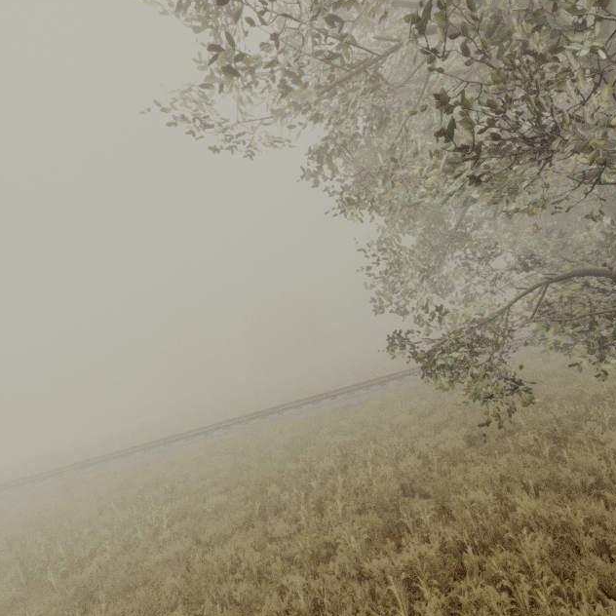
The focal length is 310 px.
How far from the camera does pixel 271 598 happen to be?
4.77 metres

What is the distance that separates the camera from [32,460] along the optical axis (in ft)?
101

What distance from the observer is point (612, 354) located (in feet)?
23.6

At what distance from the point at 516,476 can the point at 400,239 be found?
7351 mm

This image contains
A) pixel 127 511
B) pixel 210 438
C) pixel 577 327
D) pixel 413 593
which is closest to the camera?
pixel 413 593

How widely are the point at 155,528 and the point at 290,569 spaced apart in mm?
5005

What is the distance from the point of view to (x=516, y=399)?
11.4 metres

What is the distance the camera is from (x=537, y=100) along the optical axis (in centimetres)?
352

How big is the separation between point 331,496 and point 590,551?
14.5 ft

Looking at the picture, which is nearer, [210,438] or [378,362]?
[210,438]

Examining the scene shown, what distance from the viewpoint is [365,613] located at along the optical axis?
13.9 feet

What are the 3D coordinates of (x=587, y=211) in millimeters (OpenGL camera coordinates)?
(11311, 3915, -12639)

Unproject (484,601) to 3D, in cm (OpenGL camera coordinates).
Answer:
(216, -360, -383)

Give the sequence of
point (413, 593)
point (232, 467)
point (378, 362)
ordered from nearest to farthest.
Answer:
point (413, 593) → point (232, 467) → point (378, 362)

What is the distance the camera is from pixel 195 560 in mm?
6556

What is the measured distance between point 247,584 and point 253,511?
2040mm

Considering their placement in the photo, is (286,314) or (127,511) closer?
(127,511)

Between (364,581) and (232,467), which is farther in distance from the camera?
(232,467)

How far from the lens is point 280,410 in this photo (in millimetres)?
18870
